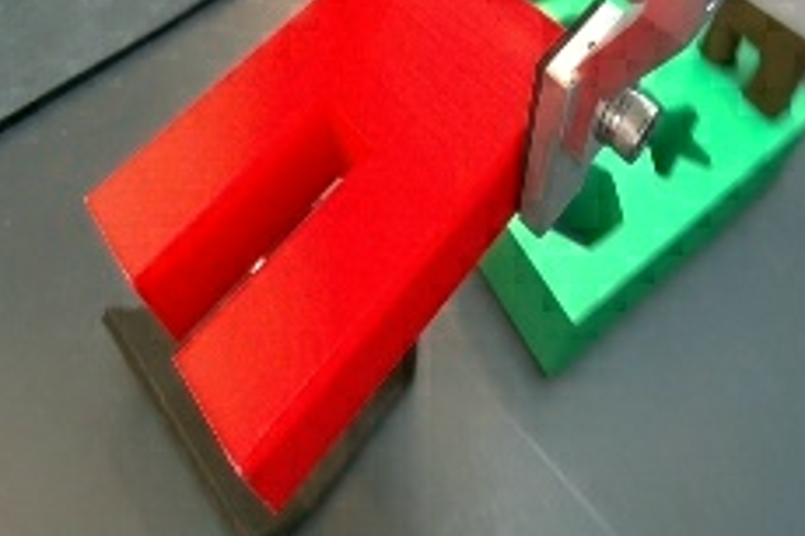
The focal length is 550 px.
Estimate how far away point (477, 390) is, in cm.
30.3
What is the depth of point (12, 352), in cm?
29.6
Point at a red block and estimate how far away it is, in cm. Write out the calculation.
Pixel: (302, 225)
Edges: (203, 96), (445, 292)
Size in pixels = sqrt((445 - 203)^2 + (292 - 96)^2) = 311 px
Real size ≈ 7.3 cm
Distance from the camera = focal length * real size / size in pixels = 550 * 7.3 / 311 = 12.9 cm
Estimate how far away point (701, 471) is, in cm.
28.9
